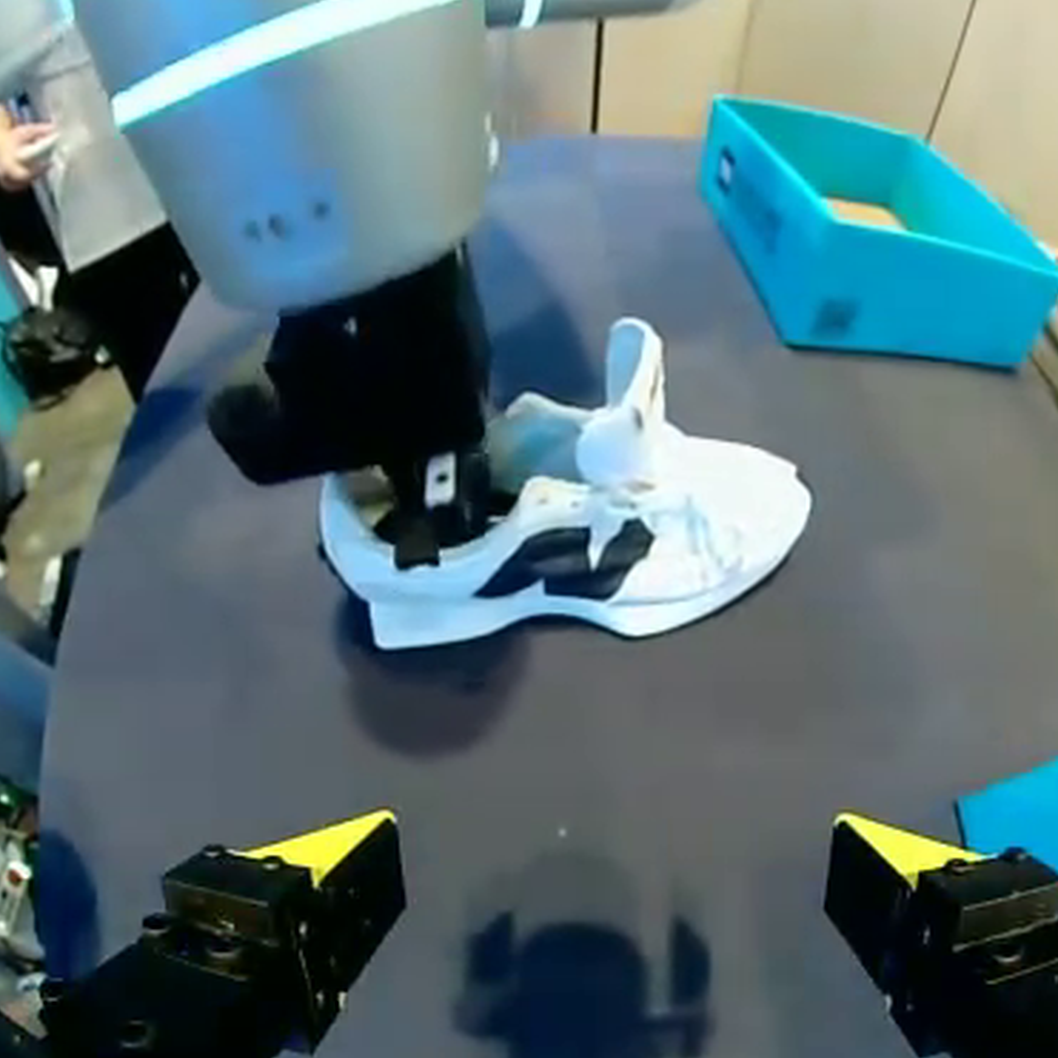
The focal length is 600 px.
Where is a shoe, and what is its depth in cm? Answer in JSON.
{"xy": [643, 526], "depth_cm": 32.1}
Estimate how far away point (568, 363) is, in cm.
47.0
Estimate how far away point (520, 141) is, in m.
0.718
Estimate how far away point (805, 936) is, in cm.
28.9
